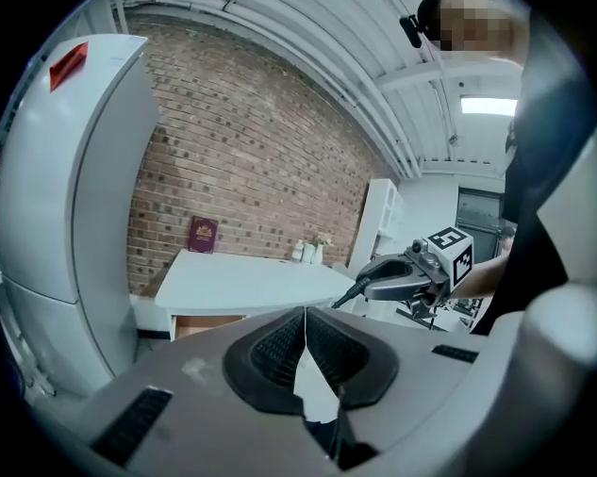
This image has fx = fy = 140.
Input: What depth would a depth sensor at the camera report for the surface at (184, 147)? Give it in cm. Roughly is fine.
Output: In camera coordinates, the surface at (184, 147) has a depth of 65 cm.
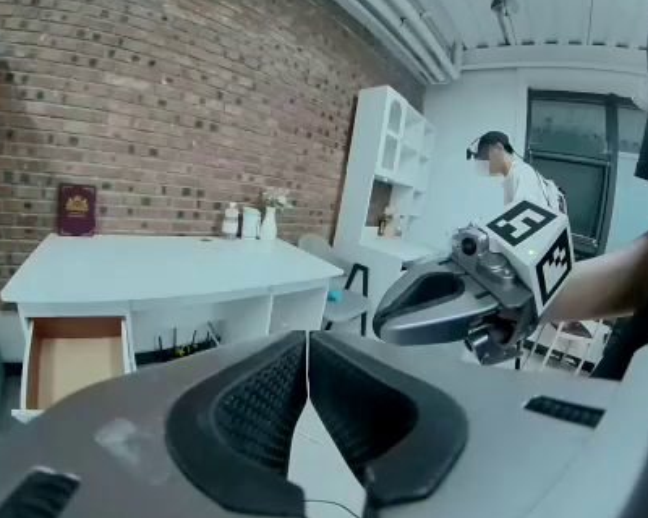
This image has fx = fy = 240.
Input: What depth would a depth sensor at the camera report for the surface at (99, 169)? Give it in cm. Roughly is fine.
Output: In camera coordinates, the surface at (99, 169) has a depth of 75 cm.
